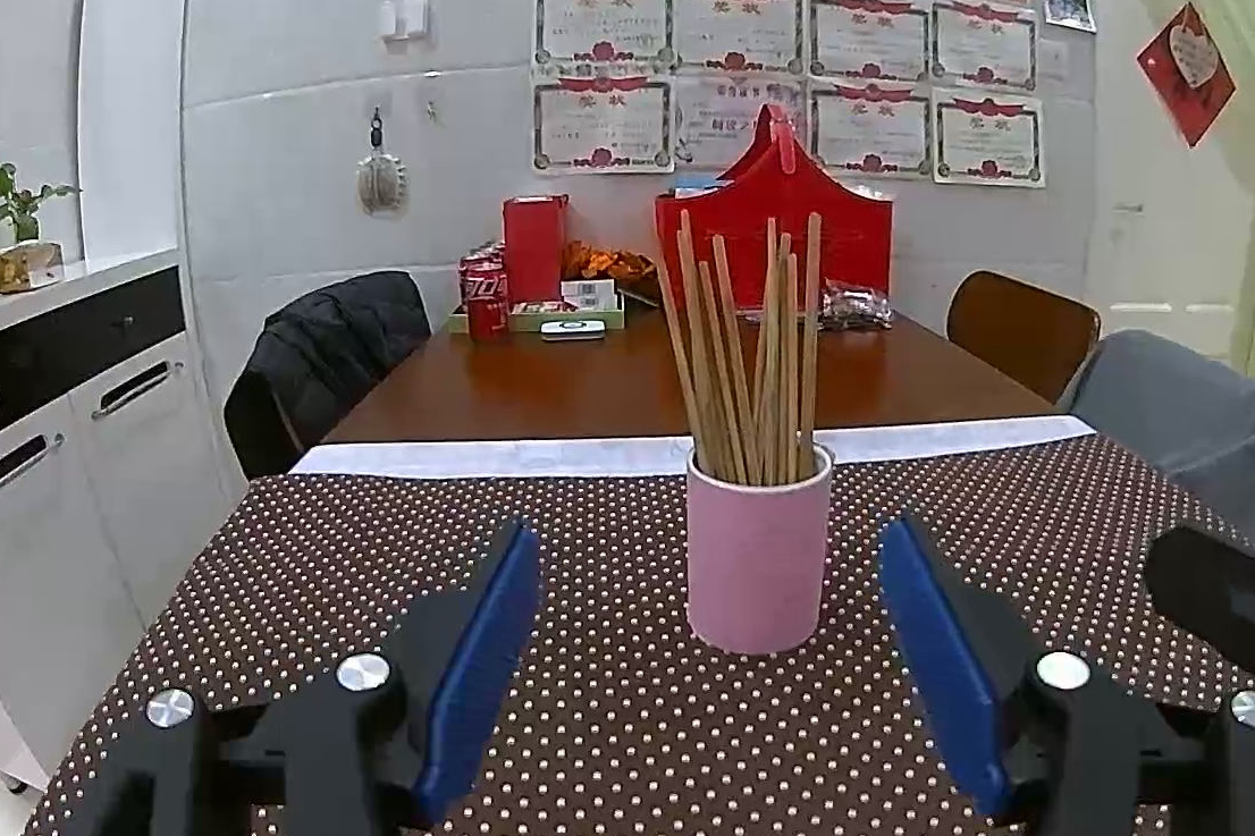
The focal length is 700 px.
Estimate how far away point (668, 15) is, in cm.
123.7
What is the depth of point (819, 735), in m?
0.31
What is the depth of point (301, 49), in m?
1.15
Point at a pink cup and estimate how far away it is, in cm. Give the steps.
Pixel: (755, 542)
Opposite edges: (688, 550), (826, 550)
Size in pixels = 826 − 688 = 138 px
True size ≈ 7.6 cm
Distance = focal length × true size / size in pixels = 700 × 7.6 / 138 = 38.6 cm
